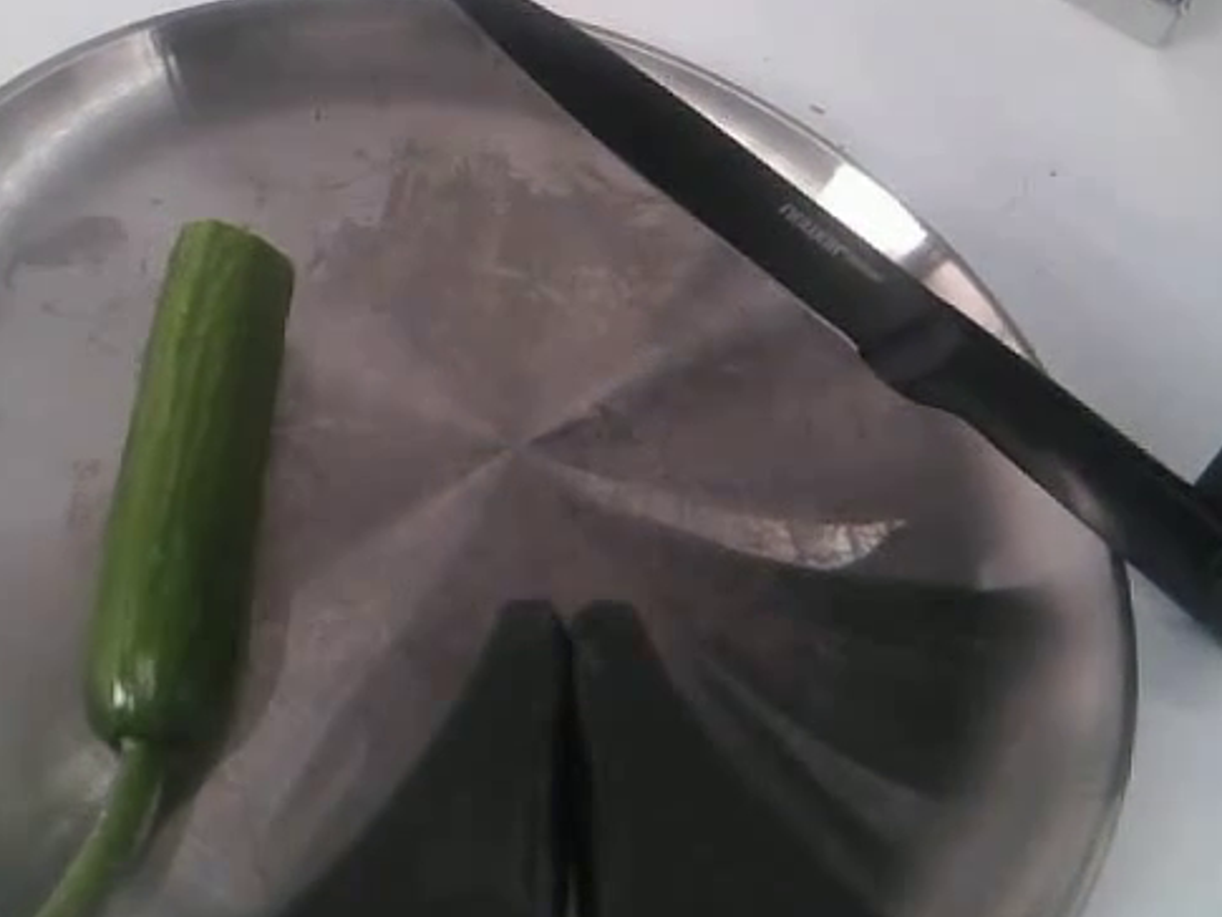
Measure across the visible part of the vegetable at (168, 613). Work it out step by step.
Physical size ≈ 12.0 cm
Endpoints: (110, 893), (249, 233)
Size in the image = sqrt((249 - 110)^2 + (893 - 233)^2) = 674 px
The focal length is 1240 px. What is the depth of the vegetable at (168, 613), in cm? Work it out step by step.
Distance = focal length * physical size / size in the image = 1240 * 12.0 / 674 = 22.1 cm
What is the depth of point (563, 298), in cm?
28.3
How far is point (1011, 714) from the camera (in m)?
0.243
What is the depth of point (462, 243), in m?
0.285
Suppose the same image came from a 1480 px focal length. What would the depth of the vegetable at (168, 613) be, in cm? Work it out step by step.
Distance = focal length * physical size / size in the image = 1480 * 12.0 / 674 = 26.4 cm
